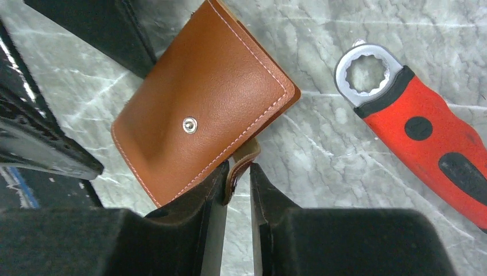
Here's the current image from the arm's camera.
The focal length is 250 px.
Measured from the fingertips, the brown wallet is 2.0 inches away.
In this image, the depth of the red-handled wrench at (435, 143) is roughly 5.2 inches.
Relative to the gripper, the red-handled wrench is on the right.
